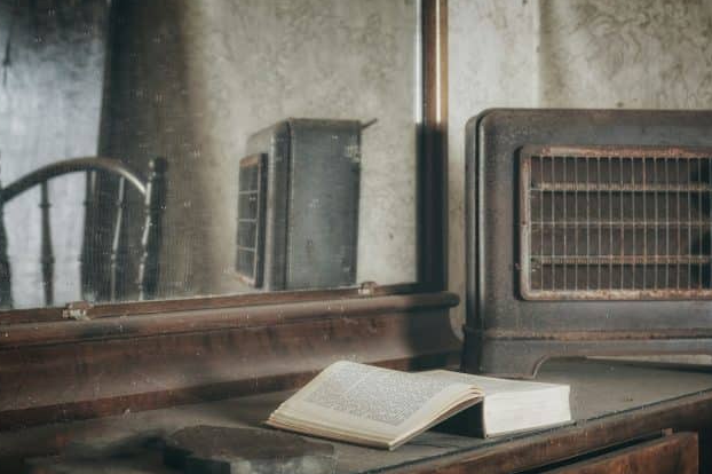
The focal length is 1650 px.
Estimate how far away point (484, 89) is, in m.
1.931
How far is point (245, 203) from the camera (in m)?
1.596
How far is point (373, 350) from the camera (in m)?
1.712
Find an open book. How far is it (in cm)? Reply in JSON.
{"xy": [416, 405], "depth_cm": 133.6}
